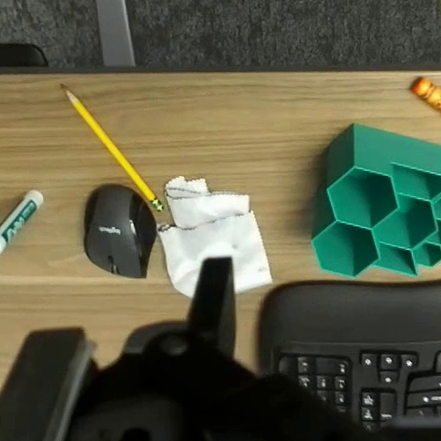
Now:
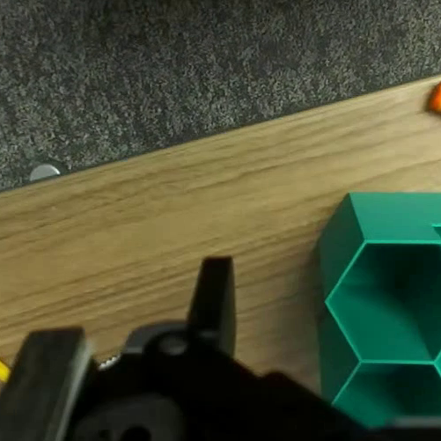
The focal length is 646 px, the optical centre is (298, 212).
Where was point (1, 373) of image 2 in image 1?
[131, 173]
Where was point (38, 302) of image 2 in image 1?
[160, 138]
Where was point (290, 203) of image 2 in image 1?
[319, 120]
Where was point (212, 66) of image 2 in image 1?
out of view
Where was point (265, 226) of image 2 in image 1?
[301, 129]
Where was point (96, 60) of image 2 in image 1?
out of view
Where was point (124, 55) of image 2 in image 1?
out of view
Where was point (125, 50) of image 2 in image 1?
out of view
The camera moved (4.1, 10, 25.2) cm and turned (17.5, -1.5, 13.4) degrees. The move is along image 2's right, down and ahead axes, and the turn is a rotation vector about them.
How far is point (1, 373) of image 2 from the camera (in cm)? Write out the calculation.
Match in image 1: (131, 173)
Lens distortion: small
Corrected for the turn = (131, 173) rotated by (-17.5, 1.5, -13.4) degrees = (162, 411)
Shift in x = 162 − 1 = 161 px
Pixels from centre = 162 − 298 = -136 px
Depth = (focal length × move right − pixels from centre × move ahead) ÷ shift = (646 × 4.1 − (-136) × 25.2) ÷ 161 = (2648.6 − (-3427.2)) ÷ 161 = 6075.8 ÷ 161 = 37.7 cm
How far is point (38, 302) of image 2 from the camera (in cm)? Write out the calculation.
Match in image 1: (160, 138)
Lens distortion: small
Corrected for the turn = (160, 138) rotated by (-17.5, 1.5, -13.4) degrees = (185, 368)
Shift in x = 185 − 38 = 147 px
Pixels from centre = 185 − 298 = -113 px
Depth = (focal length × move right − pixels from centre × move ahead) ÷ shift = (646 × 4.1 − (-113) × 25.2) ÷ 147 = (2648.6 − (-2847.6)) ÷ 147 = 5496.2 ÷ 147 = 37.4 cm
